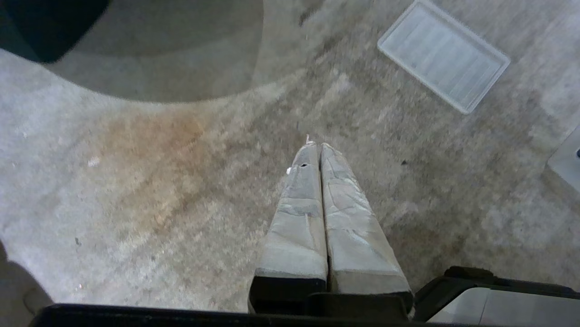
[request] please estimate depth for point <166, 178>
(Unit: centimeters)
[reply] Depth: 64.2 centimeters.
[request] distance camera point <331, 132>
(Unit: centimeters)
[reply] Depth: 66.2 centimeters.
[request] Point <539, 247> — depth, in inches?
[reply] Maybe 24.3 inches.
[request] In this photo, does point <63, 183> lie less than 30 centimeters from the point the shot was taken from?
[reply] no
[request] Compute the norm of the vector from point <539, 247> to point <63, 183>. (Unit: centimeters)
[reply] About 104.4 centimeters, straight-line.
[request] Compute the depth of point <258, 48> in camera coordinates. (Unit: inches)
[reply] 27.6 inches, roughly.
